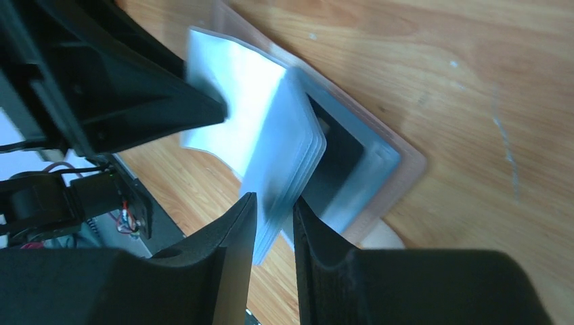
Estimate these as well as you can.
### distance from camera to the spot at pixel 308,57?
Roughly 15.4cm

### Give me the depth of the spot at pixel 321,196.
Roughly 16.1cm

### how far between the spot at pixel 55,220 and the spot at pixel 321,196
Roughly 37.6cm

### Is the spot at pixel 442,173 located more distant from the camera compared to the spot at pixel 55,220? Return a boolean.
False

